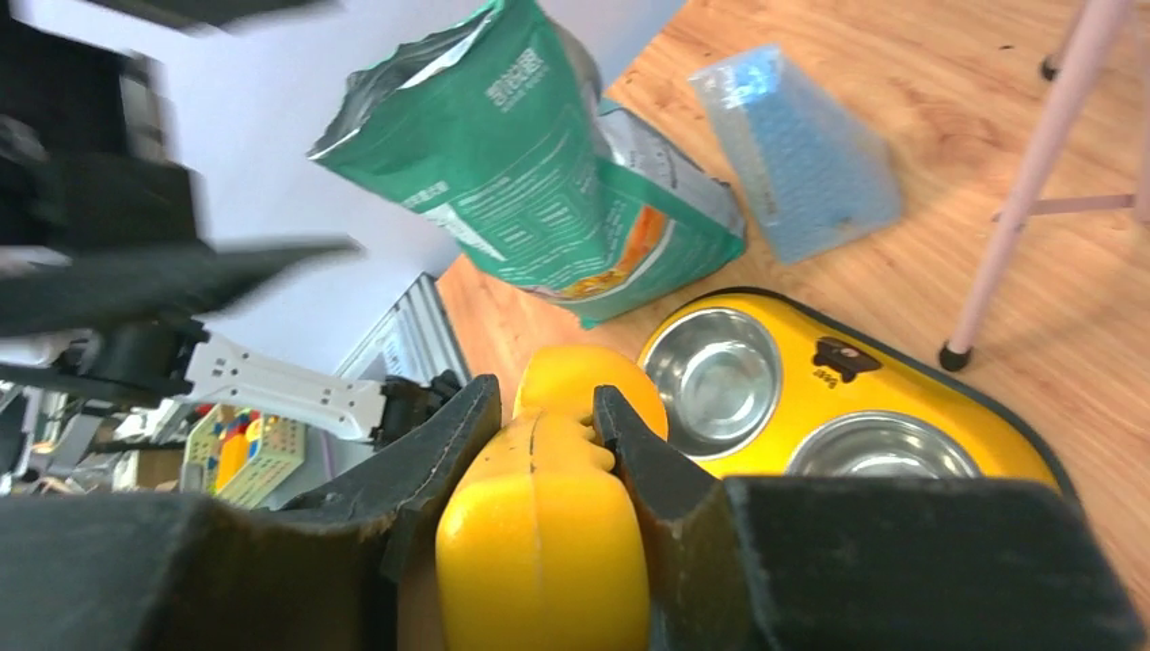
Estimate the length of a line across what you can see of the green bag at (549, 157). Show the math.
Actual span ≈ 17.7 cm
Edges: (478, 266), (600, 80)
Span in the image = √((600 − 478)² + (266 − 80)²) = 222 px
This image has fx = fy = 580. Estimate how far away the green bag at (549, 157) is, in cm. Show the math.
Distance = focal length × actual span ÷ span in the image = 580 × 17.7 ÷ 222 = 46.2 cm
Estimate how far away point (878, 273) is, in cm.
49.7
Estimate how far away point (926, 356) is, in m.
0.451
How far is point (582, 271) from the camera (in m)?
0.488
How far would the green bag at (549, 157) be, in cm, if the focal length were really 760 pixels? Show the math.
Distance = focal length × actual span ÷ span in the image = 760 × 17.7 ÷ 222 = 60.6 cm
